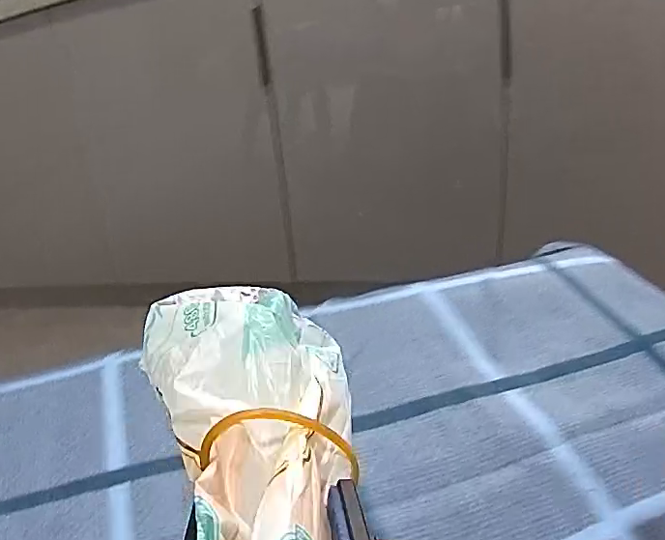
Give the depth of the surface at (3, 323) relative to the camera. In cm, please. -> 139.5 cm
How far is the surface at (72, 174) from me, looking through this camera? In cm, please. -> 119.6 cm
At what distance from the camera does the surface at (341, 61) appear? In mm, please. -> 1036 mm
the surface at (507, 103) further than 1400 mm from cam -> no
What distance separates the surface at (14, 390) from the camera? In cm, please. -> 33.2 cm
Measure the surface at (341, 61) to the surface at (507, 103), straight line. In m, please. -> 0.307 m
